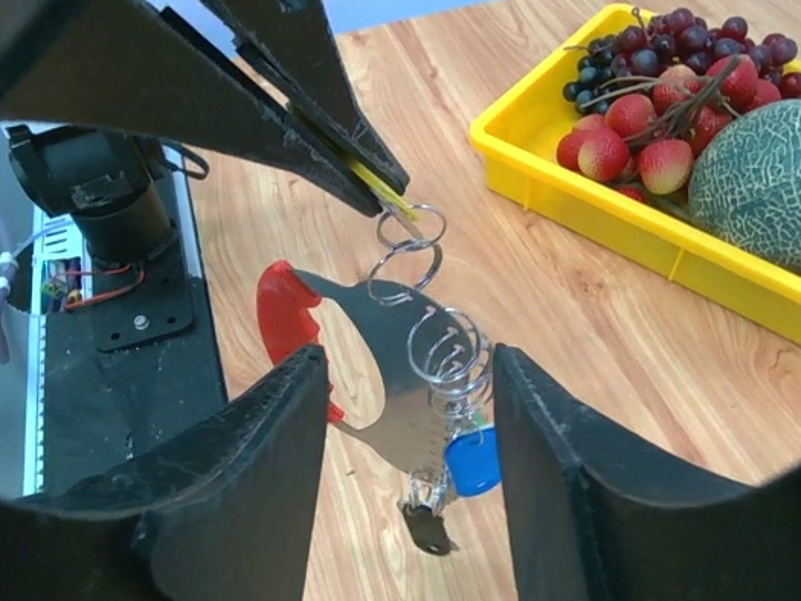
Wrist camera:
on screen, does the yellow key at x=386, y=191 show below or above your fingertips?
Above.
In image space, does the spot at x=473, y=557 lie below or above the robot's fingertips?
Below.
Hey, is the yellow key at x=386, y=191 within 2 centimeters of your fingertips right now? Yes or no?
No.
